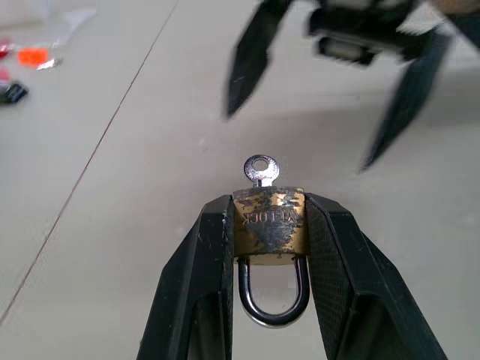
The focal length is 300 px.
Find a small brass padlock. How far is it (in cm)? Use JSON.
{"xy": [271, 230], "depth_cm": 8.8}
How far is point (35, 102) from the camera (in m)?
0.312
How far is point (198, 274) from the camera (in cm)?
6.1
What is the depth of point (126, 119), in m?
0.278
